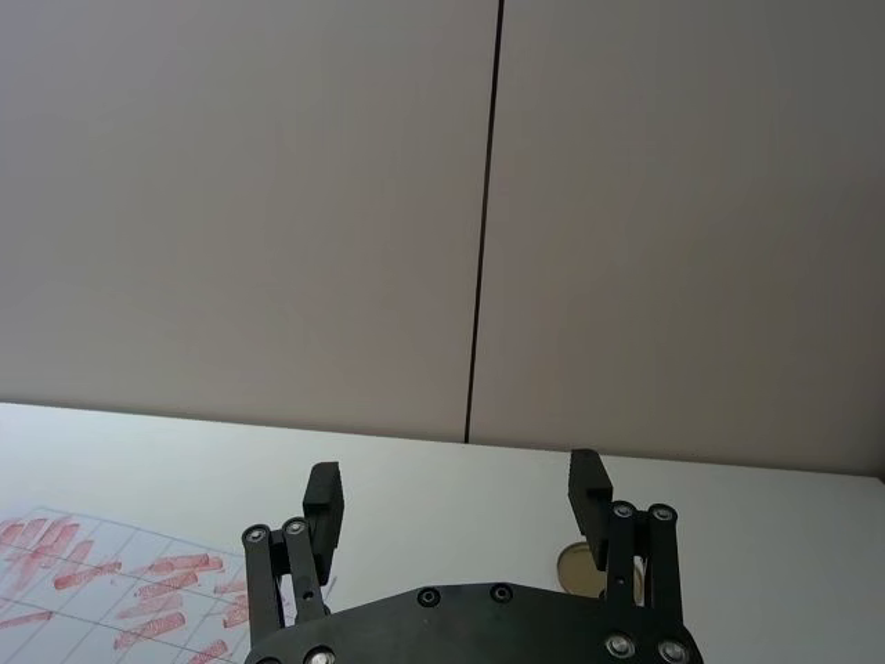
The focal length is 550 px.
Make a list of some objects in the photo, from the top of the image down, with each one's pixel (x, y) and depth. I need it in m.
- round brown lid: [577, 572]; 0.429 m
- white paper sheet: [75, 588]; 0.388 m

